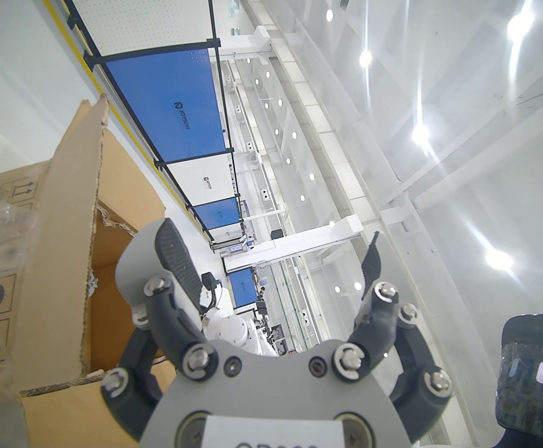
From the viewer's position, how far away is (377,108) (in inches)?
318.03

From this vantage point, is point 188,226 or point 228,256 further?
point 228,256

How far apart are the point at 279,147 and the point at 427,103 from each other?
701.7cm

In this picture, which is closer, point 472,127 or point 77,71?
point 77,71

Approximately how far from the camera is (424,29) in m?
5.537

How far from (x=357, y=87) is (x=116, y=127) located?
9651mm

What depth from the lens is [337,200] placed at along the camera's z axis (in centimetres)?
975.3

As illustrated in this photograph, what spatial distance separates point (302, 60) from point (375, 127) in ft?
17.962

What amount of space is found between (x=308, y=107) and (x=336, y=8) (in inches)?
157.21

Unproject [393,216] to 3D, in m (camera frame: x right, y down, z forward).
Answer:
(5.109, -0.354, 8.778)

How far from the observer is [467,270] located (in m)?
6.782

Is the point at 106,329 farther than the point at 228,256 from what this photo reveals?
No

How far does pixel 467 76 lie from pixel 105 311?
8565 mm

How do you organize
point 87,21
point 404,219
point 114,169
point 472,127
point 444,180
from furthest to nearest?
1. point 404,219
2. point 444,180
3. point 472,127
4. point 87,21
5. point 114,169

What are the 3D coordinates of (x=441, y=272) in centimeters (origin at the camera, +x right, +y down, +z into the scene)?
(642.7, 187.9, 766.1)

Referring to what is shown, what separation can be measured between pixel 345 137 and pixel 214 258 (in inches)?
310.34

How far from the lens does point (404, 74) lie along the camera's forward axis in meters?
6.680

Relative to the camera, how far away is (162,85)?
200.1cm

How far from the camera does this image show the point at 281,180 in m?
11.132

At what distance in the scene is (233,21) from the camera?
10022 mm

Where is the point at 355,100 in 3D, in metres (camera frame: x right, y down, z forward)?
(3.470, -5.483, 8.805)

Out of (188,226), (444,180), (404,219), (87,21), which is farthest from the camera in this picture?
(404,219)

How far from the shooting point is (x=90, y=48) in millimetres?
1545
